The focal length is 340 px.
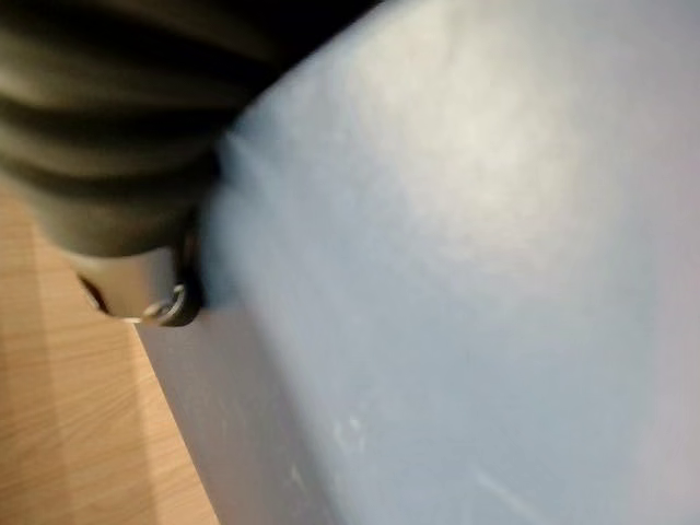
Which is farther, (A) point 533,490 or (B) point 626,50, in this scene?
(A) point 533,490

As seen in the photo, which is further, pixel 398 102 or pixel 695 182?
pixel 398 102

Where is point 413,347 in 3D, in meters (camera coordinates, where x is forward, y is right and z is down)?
(0.079, 0.018, 0.016)

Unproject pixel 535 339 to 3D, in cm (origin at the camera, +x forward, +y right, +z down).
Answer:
(6.0, 3.5, 1.0)

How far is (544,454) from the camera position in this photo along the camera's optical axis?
0.215 ft

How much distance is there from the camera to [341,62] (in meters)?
0.067

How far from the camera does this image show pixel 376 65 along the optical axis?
0.063 meters

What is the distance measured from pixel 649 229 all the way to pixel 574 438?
0.123 feet

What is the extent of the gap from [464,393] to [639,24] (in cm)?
6.5

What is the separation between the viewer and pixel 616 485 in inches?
2.28

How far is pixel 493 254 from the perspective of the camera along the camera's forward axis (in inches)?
2.38

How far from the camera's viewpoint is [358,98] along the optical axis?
6.8 centimetres

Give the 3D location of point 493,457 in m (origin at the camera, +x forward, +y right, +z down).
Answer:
(0.074, 0.034, 0.038)

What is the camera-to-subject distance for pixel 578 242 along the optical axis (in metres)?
0.052

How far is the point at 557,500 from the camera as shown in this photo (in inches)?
2.60

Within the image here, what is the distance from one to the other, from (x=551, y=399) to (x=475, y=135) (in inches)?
1.88

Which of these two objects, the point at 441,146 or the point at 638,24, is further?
the point at 441,146

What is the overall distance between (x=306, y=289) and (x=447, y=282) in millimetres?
42

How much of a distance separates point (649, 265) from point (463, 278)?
2.6cm

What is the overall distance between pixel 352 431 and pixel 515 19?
4.01 inches

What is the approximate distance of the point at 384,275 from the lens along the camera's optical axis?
78 mm
